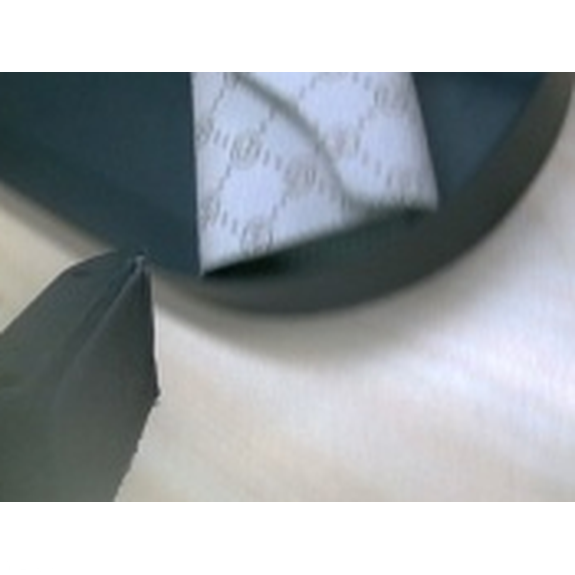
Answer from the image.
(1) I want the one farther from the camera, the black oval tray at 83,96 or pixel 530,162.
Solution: The black oval tray at 83,96
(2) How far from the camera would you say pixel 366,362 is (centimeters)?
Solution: 17.8 cm
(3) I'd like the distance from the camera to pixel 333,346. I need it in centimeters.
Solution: 18.2 cm
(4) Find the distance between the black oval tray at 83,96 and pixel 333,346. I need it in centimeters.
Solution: 13.2 cm
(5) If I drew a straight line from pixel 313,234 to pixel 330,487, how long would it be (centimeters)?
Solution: 6.1 cm
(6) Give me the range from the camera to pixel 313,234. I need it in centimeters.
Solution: 17.7 cm
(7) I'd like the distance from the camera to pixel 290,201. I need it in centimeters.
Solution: 17.9 cm
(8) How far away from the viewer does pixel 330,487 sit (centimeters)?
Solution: 17.1 cm
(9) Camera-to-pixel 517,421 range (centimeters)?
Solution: 15.9 cm
